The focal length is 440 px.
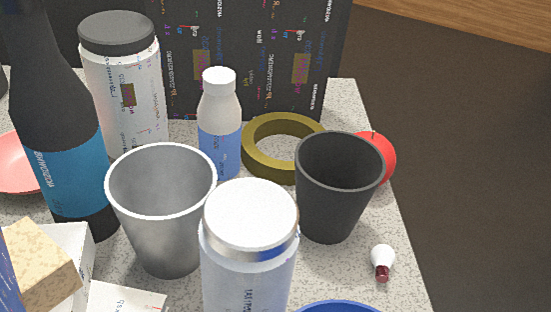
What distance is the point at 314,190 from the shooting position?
1.214 feet

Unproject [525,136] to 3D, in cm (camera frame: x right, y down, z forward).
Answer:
(112.3, -8.4, 199.3)

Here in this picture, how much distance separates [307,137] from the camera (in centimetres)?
40.8

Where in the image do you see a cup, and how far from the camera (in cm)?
(162, 193), 39.6 cm

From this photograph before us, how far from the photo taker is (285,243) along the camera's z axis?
0.848ft

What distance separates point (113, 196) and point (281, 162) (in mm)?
194

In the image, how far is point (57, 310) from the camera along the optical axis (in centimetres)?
29.3

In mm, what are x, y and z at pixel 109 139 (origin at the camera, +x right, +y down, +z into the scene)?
(-178, -17, 465)

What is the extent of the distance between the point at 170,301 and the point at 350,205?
17.6cm

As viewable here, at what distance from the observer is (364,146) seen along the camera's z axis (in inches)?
16.26

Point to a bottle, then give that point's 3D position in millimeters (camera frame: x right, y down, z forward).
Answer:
(221, 123), at (-51, -30, 409)

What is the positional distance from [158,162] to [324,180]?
169 millimetres

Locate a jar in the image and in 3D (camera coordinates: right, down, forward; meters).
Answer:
(124,79), at (-0.142, -0.071, 0.414)

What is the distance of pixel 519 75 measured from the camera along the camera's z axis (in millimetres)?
2410

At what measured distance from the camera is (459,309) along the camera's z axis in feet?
4.259

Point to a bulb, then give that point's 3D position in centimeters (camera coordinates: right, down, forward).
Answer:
(382, 261), at (9.8, 9.6, 39.3)

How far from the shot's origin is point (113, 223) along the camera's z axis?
1.335 feet
